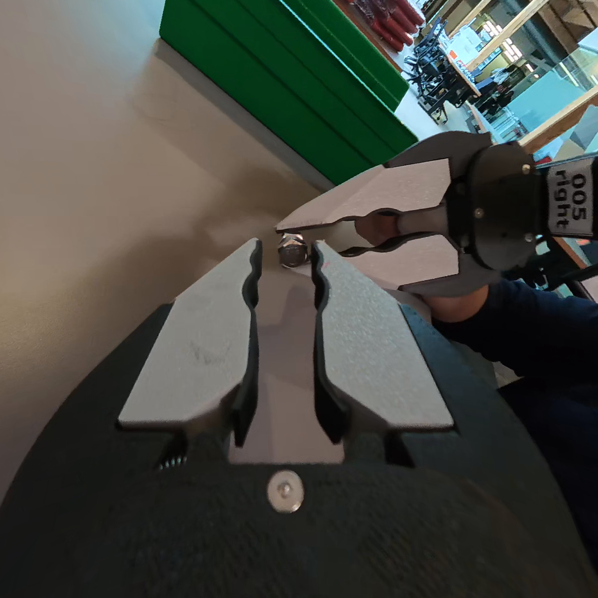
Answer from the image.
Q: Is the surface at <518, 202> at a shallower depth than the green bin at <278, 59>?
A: Yes
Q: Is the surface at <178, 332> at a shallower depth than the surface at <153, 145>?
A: Yes
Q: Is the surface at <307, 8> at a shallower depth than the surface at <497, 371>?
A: Yes
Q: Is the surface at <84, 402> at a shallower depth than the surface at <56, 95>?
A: Yes
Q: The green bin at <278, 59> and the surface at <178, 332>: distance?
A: Approximately 31.1 centimetres
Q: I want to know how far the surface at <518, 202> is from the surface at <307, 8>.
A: Approximately 41.3 centimetres
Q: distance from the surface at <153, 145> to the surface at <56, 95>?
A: Approximately 6.4 centimetres
